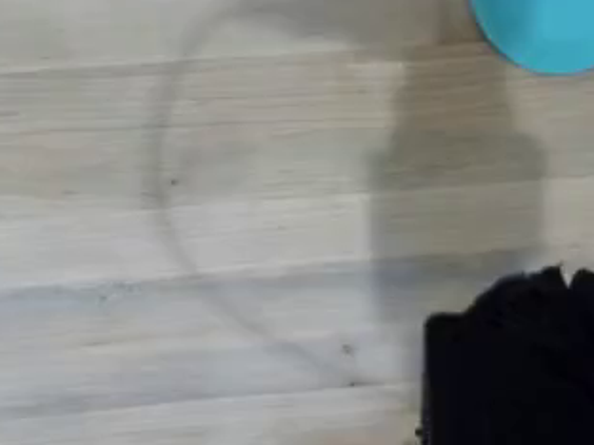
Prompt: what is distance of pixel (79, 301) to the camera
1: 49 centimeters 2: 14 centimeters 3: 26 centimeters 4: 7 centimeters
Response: 1

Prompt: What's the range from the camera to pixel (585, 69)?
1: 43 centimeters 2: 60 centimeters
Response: 1

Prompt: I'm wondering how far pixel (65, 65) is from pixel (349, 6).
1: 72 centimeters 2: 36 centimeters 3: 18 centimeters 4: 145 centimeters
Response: 3

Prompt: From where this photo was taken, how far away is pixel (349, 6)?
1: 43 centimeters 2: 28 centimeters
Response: 1

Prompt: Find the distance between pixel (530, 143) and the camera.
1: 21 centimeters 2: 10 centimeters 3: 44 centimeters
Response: 3

